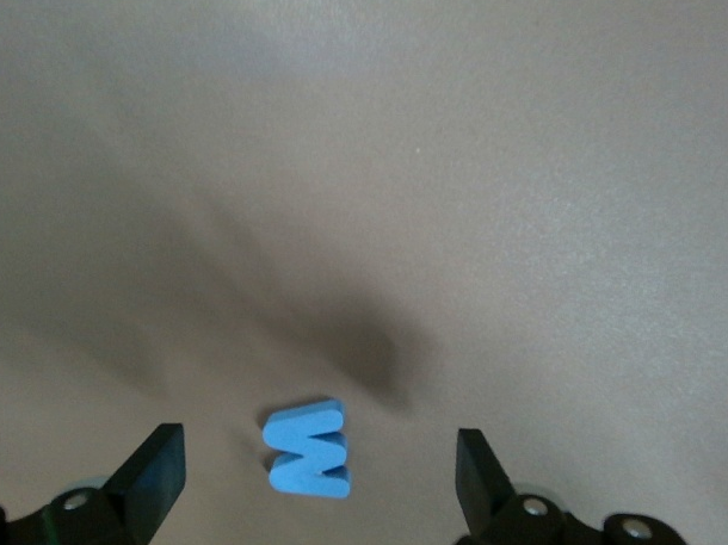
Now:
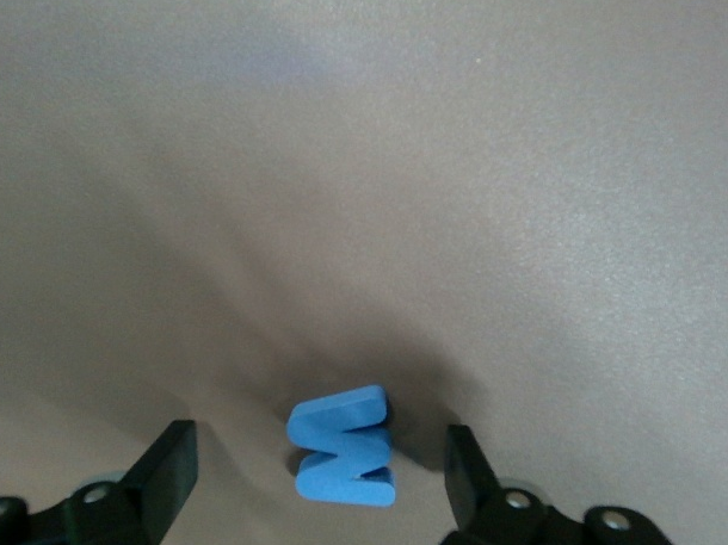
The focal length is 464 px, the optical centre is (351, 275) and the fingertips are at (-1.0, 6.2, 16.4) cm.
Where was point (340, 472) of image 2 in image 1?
[306, 469]
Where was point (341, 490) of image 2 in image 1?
[307, 485]
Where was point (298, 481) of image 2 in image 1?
[271, 476]
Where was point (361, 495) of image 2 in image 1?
[322, 488]
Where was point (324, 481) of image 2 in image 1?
[292, 477]
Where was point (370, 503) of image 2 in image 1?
[330, 495]
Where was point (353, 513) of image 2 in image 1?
[316, 502]
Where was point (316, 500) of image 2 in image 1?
[286, 492]
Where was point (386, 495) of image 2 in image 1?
[343, 489]
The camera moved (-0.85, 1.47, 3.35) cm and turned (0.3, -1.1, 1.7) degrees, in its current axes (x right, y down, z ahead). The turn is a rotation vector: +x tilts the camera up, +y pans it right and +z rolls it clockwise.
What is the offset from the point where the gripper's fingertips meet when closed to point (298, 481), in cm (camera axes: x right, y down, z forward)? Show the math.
In image 1: (271, 476)
Lens distortion: small
Without the rotation = (271, 476) rotated by (-0.3, 1.1, -1.7) degrees = (286, 480)
Shift in x = 286 - 298 = -12 px
Pixels from centre = 286 - 351 = -65 px
Depth = (focal length * move right - pixels from centre * move ahead) / shift = (464 * (-0.85) - (-65) * 3.35) / (-12) = (-394.4 - (-217.75)) / (-12) = -176.65 / (-12) = 14.7 cm
Right of the camera = (x - centre x) * depth / focal length = (298 - 351) * 14.7 / 464 = -1.7 cm
Down from the camera = (y - centre y) * depth / focal length = (481 - 275) * 14.7 / 464 = 6.5 cm
From the fingertips = (right, down, depth) - fingertips = (-1.7, 6.5, 14.7) - (-1.0, 6.2, 16.4) = (-0.7, 0.3, -1.7) cm
Between the fingers? yes
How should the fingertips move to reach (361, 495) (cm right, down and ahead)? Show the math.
In image 1: (322, 488)
Lens distortion: small
Without the rotation = (322, 488) rotated by (-0.3, 1.1, -1.7) degrees = (337, 491)
Shift in x = 337 - 361 = -24 px
Pixels from centre = 337 - 351 = -14 px
Depth = (focal length * move right - pixels from centre * move ahead) / shift = (464 * (-0.85) - (-14) * 3.35) / (-24) = (-394.4 - (-46.9)) / (-24) = -347.5 / (-24) = 14.5 cm
Right of the camera = (x - centre x) * depth / focal length = (361 - 351) * 14.5 / 464 = 0.3 cm
Down from the camera = (y - centre y) * depth / focal length = (495 - 275) * 14.5 / 464 = 6.9 cm
From the fingertips = (right, down, depth) - fingertips = (0.3, 6.9, 14.5) - (-1.0, 6.2, 16.4) = (1.3, 0.7, -1.9) cm
Between the fingers? yes
